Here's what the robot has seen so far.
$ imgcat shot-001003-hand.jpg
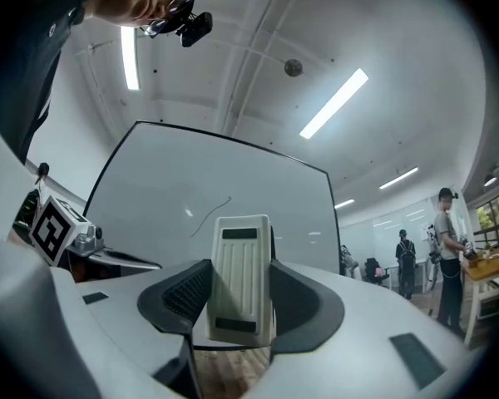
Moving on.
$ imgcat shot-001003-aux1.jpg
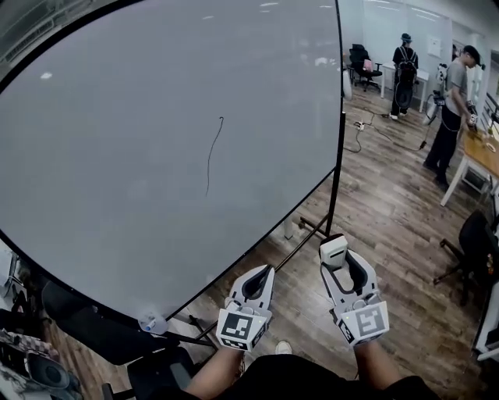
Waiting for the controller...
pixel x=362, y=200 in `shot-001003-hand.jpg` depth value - 3.8 m.
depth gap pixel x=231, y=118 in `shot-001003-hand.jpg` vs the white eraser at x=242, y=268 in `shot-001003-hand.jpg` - 2.0 m.
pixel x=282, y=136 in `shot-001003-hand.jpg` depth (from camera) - 2.6 m.
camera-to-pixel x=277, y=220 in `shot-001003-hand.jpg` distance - 0.5 m.
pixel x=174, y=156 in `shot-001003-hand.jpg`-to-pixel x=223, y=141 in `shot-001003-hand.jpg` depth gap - 0.1 m.
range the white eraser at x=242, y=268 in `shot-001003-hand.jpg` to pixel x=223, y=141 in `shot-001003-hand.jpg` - 0.6 m.
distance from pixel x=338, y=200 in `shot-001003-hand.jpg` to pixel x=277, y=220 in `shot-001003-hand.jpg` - 5.0 m.
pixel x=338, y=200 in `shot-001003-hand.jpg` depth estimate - 4.2 m.
